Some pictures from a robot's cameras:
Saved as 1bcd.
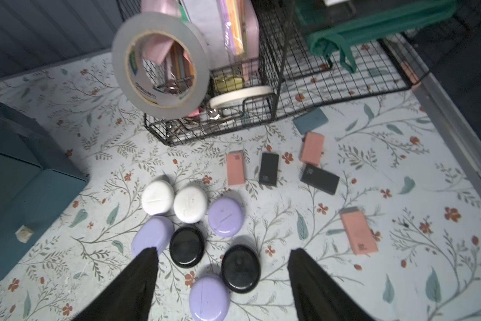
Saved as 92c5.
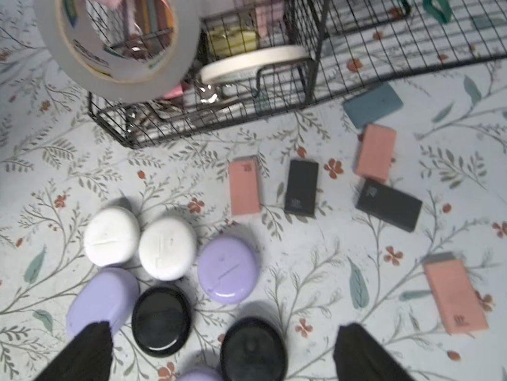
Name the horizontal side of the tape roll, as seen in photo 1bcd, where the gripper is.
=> right
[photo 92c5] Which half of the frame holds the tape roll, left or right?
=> left
